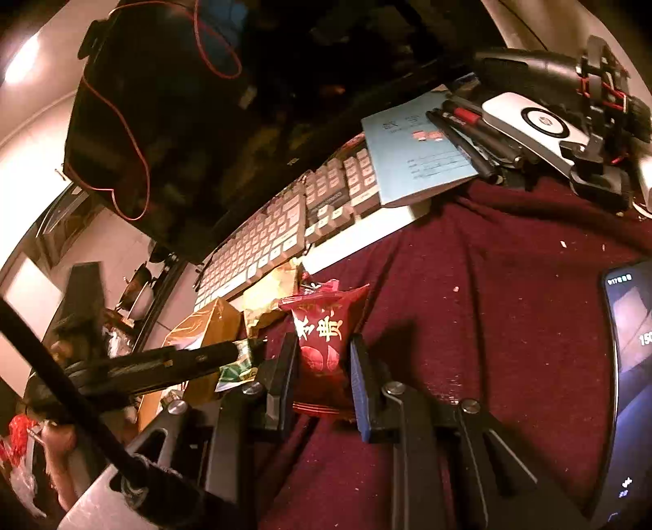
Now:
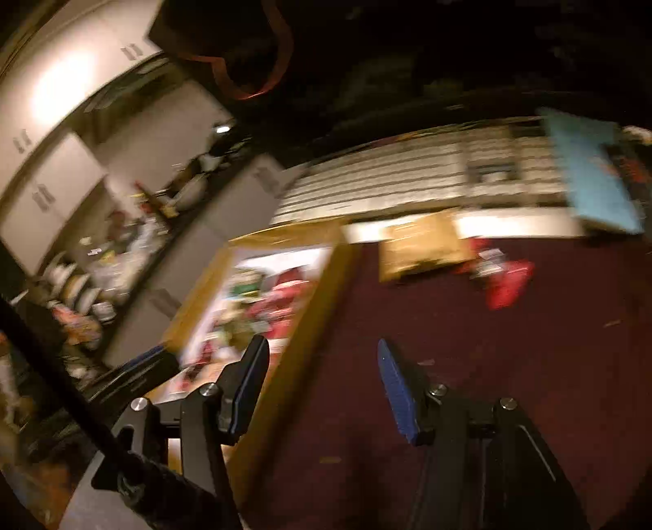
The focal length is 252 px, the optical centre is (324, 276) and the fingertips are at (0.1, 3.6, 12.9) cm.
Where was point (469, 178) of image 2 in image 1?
[305, 223]
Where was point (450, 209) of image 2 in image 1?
[296, 256]
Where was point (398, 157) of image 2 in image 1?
[262, 226]
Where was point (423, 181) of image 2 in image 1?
[276, 239]
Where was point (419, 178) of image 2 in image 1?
[274, 238]
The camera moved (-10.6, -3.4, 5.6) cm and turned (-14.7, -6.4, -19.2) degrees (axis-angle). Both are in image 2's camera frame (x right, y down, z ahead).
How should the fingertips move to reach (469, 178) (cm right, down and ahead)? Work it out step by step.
Same point in image 1: (305, 223)
Lens distortion: too large to triangulate
Estimated depth ≈ 21.4 cm
Right of the camera ≈ 15.0 cm
Down from the camera ≈ -10.1 cm
From the fingertips = (right, down, depth) - fingertips = (15.0, -10.1, 21.4) - (0.1, 3.6, 12.9) = (14.9, -13.7, 8.5) cm
Would closing now pinch that exact spot? no
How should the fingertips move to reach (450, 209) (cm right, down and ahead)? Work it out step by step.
Same point in image 1: (296, 256)
Lens distortion: too large to triangulate
Estimated depth ≈ 22.8 cm
Right of the camera ≈ 12.9 cm
Down from the camera ≈ -6.9 cm
From the fingertips = (right, down, depth) - fingertips = (12.9, -6.9, 22.8) - (0.1, 3.6, 12.9) = (12.8, -10.5, 9.9) cm
Would closing now pinch that exact spot? no
